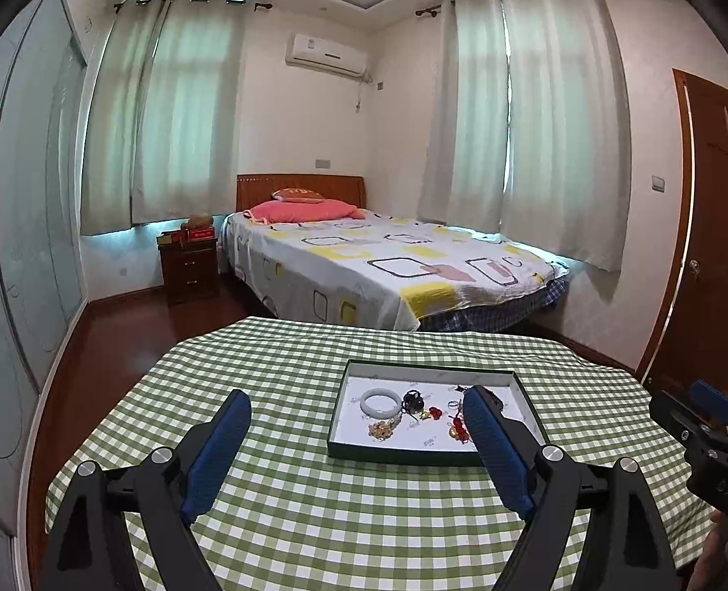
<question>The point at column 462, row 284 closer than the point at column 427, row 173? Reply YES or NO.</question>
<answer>YES</answer>
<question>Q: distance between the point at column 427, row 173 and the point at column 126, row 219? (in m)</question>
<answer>2.43 m</answer>
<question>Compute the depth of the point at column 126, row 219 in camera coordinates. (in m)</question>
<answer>1.71 m</answer>
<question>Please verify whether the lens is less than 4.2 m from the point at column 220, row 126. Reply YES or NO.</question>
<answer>YES</answer>
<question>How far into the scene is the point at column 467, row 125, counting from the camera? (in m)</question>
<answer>1.89 m</answer>
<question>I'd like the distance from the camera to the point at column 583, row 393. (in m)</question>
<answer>0.51 m</answer>
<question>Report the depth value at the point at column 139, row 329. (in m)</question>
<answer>1.59 m</answer>
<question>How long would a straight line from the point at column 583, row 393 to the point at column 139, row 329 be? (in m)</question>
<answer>2.25 m</answer>
